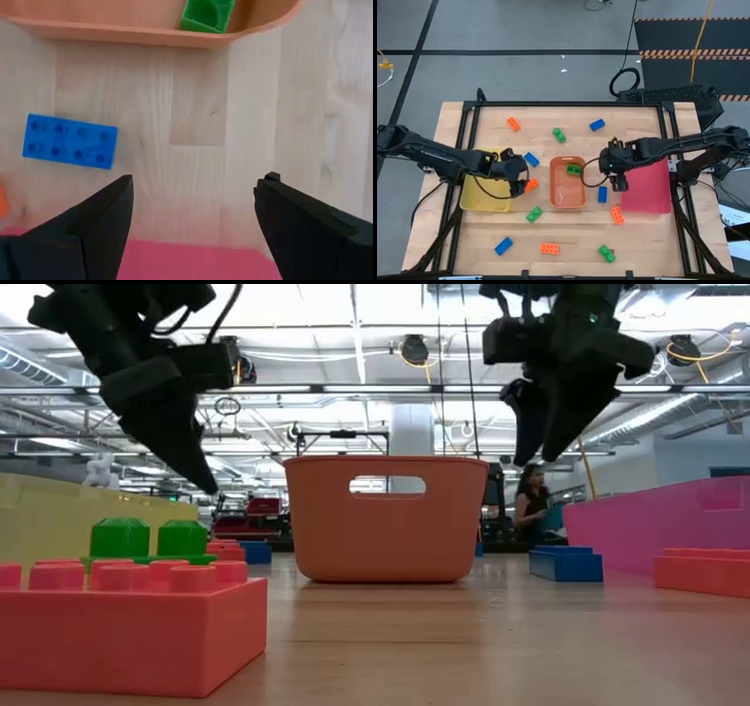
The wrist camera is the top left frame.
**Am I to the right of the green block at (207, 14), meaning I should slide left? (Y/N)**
N

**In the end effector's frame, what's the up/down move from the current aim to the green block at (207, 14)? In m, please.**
up: 0.078

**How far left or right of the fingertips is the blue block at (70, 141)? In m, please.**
left: 0.079

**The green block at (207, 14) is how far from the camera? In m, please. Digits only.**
0.182

